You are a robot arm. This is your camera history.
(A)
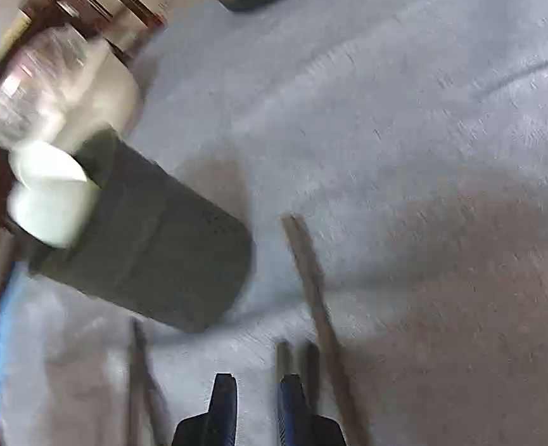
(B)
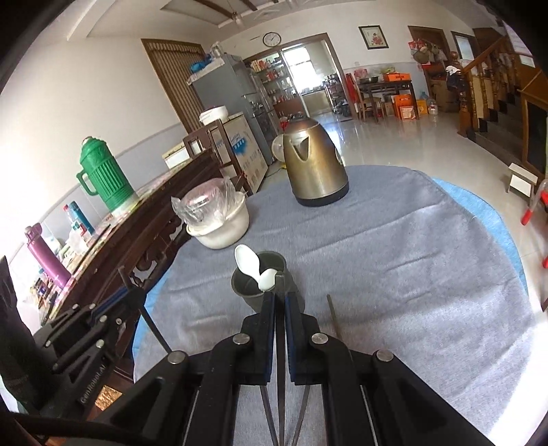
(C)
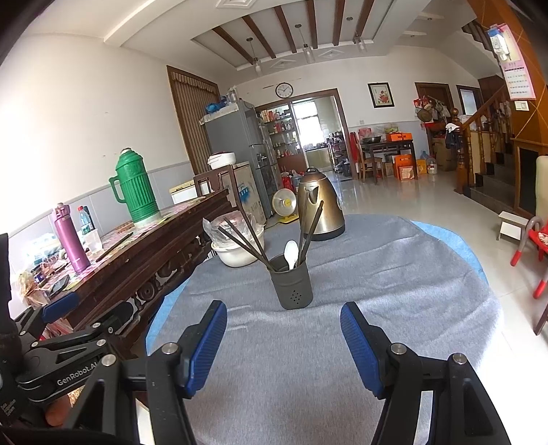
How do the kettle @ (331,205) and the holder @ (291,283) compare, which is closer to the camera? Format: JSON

{"estimate": "holder"}

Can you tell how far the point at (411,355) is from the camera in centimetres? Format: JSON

{"estimate_cm": 6.9}

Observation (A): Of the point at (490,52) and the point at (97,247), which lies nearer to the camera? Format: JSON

{"estimate": "point at (97,247)"}

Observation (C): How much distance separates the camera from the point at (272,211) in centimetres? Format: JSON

{"estimate_cm": 328.3}

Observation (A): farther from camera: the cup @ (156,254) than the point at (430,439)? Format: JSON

{"estimate": true}

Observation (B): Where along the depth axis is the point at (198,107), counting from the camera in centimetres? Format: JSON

{"estimate_cm": 236.1}

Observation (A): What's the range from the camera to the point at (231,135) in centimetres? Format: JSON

{"estimate_cm": 28.6}

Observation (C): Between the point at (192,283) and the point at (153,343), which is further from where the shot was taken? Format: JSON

{"estimate": "point at (192,283)"}

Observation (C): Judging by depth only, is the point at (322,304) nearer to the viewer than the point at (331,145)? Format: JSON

{"estimate": true}

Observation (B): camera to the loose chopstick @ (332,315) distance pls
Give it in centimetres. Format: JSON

{"estimate_cm": 29.5}

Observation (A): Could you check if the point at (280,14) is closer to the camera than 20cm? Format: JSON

{"estimate": false}

